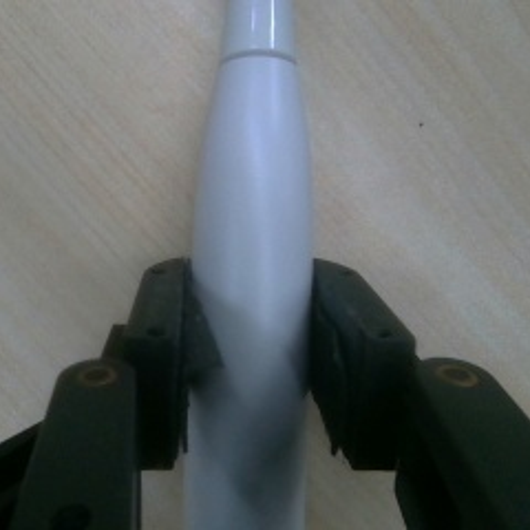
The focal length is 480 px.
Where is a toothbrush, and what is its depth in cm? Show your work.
Pixel: (252, 248)
Edges: (192, 263), (309, 266)
Size in pixels = √((309 − 192)² + (266 − 263)²) = 117 px
True size ≈ 2.1 cm
Depth = focal length × true size ÷ size in pixels = 480 × 2.1 ÷ 117 = 8.6 cm
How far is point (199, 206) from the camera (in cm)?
8.8
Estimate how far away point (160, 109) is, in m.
0.115
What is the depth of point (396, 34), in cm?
11.3
